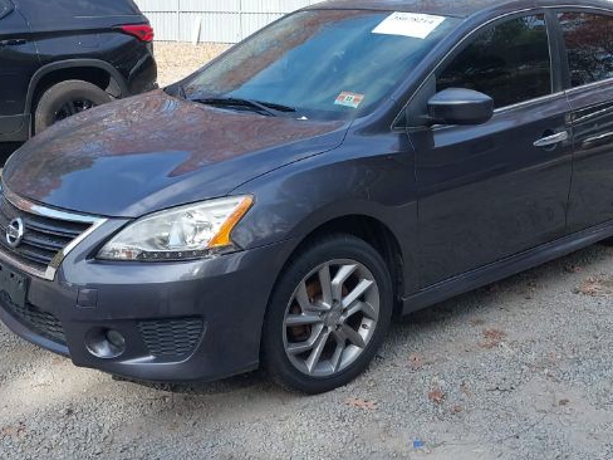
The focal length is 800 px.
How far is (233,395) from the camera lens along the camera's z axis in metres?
3.61

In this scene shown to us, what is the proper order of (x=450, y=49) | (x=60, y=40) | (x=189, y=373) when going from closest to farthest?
(x=189, y=373), (x=450, y=49), (x=60, y=40)

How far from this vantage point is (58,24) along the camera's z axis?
7.52m

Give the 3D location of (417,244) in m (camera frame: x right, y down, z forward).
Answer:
(0.53, 0.07, 3.79)

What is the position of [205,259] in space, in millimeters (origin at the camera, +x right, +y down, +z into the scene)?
(-386, 112, 3105)

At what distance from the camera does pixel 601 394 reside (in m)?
3.58

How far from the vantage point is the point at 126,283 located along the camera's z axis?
308 cm

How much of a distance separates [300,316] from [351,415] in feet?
1.56

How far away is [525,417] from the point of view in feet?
11.2

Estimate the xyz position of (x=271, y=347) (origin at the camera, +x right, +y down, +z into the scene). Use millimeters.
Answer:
(-141, 484, 3340)

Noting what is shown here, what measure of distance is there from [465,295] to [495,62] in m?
1.39

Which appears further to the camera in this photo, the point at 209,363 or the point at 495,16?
the point at 495,16

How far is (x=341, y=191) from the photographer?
3.41 m

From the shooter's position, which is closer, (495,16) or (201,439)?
(201,439)

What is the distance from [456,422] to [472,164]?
128 cm

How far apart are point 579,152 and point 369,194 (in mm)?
1601

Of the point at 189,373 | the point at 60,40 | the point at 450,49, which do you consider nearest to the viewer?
the point at 189,373

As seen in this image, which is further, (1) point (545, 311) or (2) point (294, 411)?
(1) point (545, 311)

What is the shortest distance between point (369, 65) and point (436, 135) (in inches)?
20.0

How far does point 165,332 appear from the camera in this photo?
316cm

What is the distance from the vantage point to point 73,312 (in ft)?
10.4

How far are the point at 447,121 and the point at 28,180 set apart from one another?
191 cm

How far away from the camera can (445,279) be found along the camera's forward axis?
3.99m
